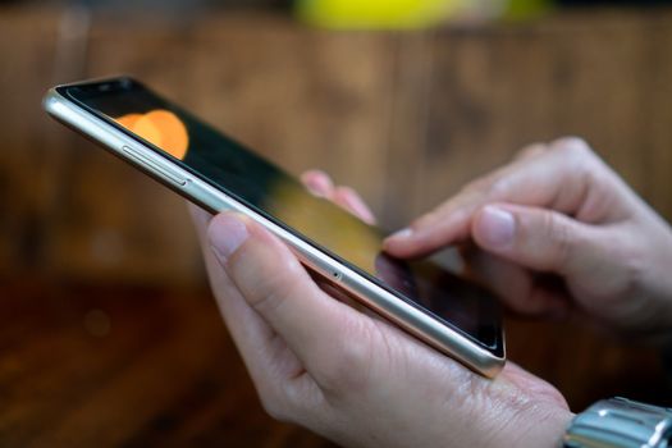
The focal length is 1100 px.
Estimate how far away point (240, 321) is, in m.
0.330
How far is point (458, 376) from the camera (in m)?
0.304
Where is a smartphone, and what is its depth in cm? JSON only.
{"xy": [286, 215], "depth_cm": 32.7}
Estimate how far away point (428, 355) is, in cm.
30.1
